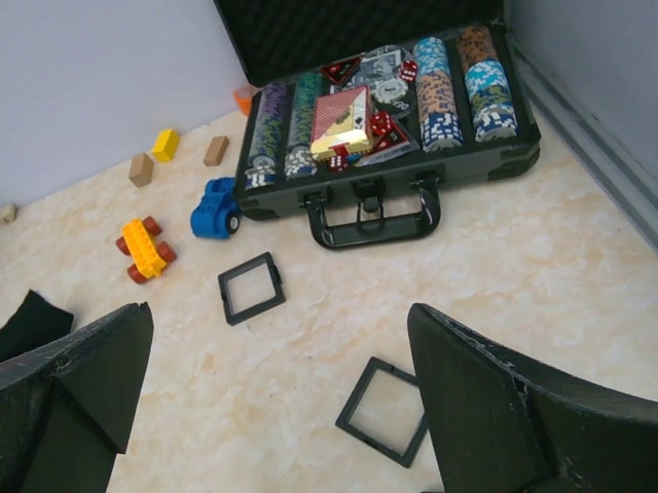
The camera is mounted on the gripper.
Of pixel (318, 343) and pixel (531, 55), the more remote from the camera is pixel (531, 55).
Pixel (172, 48) lies at roughly 628 millimeters from the camera.
From the lens, pixel (503, 315) is about 407 millimeters away.
Between pixel (345, 324) and pixel (503, 315), the distance is 144 millimeters.
Measured from the camera, pixel (69, 233) is 682 millimeters away.
